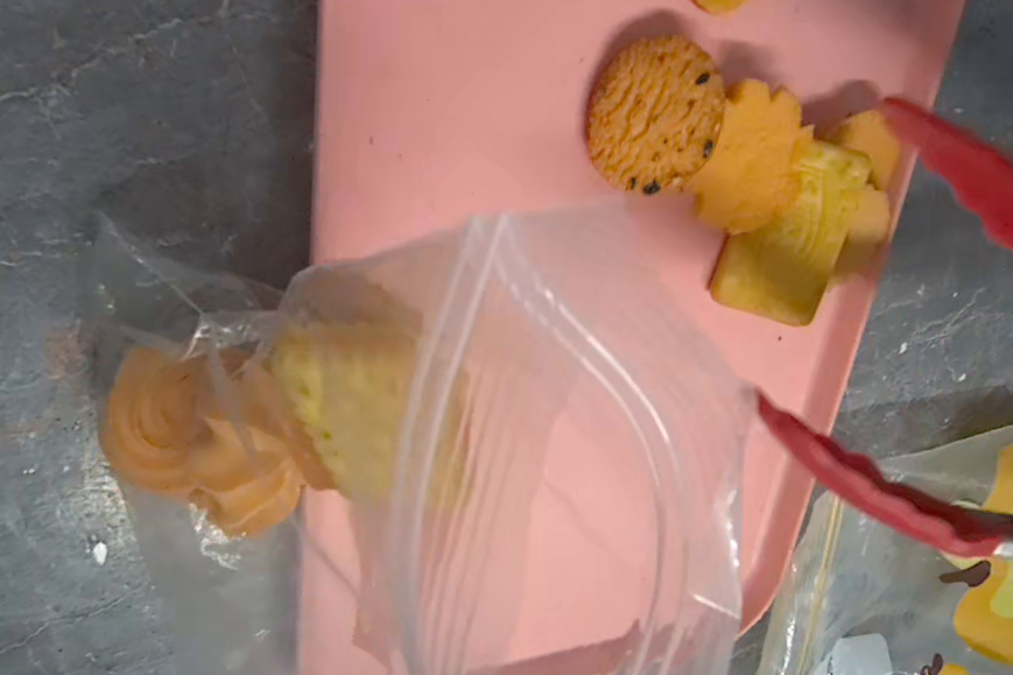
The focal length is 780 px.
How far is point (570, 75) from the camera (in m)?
0.23
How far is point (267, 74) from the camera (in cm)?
19.5
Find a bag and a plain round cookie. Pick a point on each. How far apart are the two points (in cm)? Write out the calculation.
Bag: at (891, 633), depth ≈ 42.3 cm
Plain round cookie: at (658, 95), depth ≈ 22.7 cm
Difference in the image plane ≈ 26.6 cm
Depth difference = 42.3 - 22.7 = 19.6 cm
Straight-line distance = √(difference in the image plane² + depth difference²) = √(26.6² + 19.6²) = 33.0 cm
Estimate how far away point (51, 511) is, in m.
0.22
